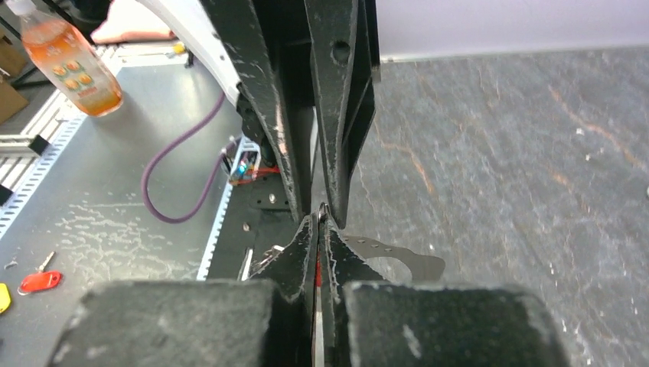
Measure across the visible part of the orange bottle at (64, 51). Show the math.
True size ~ 8.8 cm
Edge pixels: (43, 73), (82, 35)
Size in the image = sqrt((82 - 43)**2 + (73 - 35)**2) = 54 px
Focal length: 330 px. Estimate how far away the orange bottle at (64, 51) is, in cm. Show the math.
Depth = focal length * true size / size in the image = 330 * 8.8 / 54 = 53.8 cm
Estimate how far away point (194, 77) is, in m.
0.662
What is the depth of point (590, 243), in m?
0.380
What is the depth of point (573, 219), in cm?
39.8
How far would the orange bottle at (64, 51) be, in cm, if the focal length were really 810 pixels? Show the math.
Depth = focal length * true size / size in the image = 810 * 8.8 / 54 = 132.0 cm
